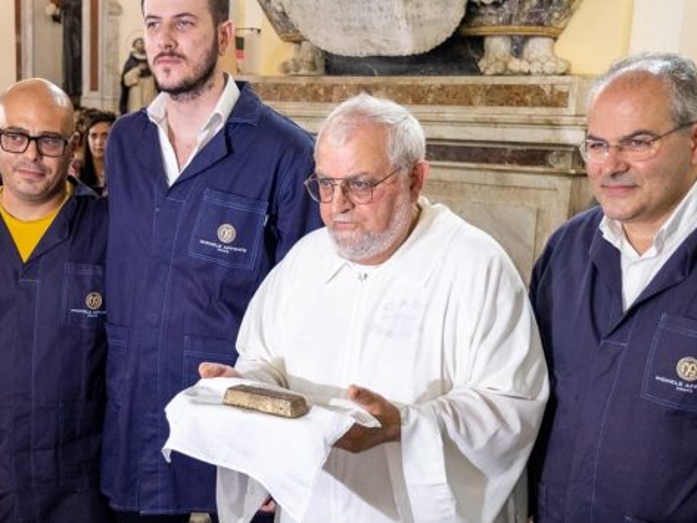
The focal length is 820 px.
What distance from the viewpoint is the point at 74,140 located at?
216 cm

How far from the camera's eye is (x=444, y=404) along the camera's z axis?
1.60m

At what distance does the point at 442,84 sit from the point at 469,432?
108 inches

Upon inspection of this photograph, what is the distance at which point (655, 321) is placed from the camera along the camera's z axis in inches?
63.2

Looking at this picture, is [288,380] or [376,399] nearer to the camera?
[376,399]

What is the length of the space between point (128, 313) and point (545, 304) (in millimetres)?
1009

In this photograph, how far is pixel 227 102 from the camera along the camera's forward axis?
2.10 metres

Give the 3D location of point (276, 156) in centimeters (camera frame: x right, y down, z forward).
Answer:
(-18, -26, 206)

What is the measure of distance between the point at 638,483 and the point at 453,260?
568 millimetres

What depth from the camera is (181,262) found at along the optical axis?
2.00 m

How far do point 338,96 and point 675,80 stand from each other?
3031mm

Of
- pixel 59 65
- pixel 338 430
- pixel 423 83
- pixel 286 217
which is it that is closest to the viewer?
pixel 338 430

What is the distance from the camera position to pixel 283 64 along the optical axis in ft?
16.0

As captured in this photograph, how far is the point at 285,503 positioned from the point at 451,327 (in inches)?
20.3

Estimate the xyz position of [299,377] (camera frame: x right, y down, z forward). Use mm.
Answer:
(-108, 260, 1837)

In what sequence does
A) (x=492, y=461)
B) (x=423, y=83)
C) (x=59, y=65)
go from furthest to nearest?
(x=59, y=65), (x=423, y=83), (x=492, y=461)

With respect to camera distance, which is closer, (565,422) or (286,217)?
(565,422)

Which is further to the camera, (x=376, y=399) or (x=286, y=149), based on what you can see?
(x=286, y=149)

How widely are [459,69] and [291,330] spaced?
2666 mm

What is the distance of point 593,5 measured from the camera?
3842 mm

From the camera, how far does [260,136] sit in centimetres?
208

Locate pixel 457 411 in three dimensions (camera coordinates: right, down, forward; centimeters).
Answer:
(21, 29, 159)

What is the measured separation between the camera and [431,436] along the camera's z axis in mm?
1545
